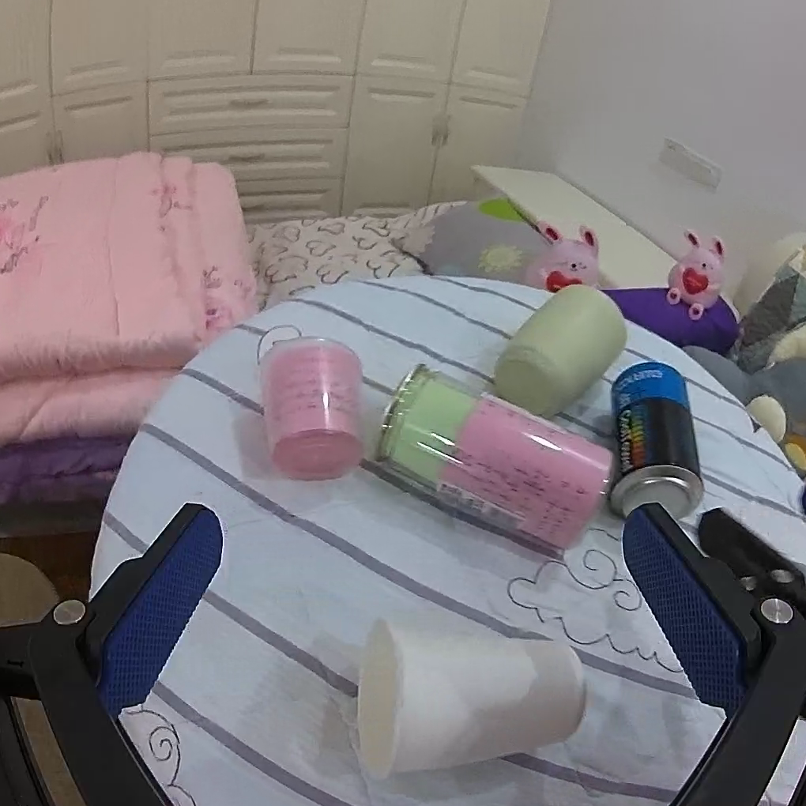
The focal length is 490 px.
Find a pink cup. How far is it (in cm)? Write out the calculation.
Location: (309, 377)
Endpoints: (310, 337), (311, 479)
Size in the image = sqrt((311 - 310)**2 + (479 - 337)**2) = 142 px
Physical size ~ 8.7 cm
Distance = focal length * physical size / size in the image = 490 * 8.7 / 142 = 30.0 cm
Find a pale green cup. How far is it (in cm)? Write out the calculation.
Location: (563, 348)
Endpoints: (527, 320), (591, 384)
Size in the image = sqrt((591 - 527)**2 + (384 - 320)**2) = 91 px
Physical size ~ 7.0 cm
Distance = focal length * physical size / size in the image = 490 * 7.0 / 91 = 37.7 cm
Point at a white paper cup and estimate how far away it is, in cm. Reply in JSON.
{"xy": [440, 702], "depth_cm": 14.4}
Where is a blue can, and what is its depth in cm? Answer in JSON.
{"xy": [656, 441], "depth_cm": 28.7}
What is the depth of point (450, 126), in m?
1.898
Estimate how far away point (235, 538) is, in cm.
25.0
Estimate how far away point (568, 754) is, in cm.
17.8
